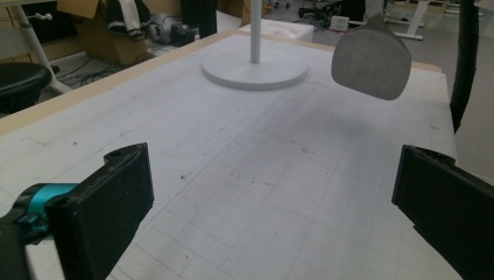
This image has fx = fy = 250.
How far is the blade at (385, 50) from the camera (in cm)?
25.7
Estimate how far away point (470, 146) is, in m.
1.336
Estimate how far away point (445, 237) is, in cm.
6.7
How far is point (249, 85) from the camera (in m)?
0.426
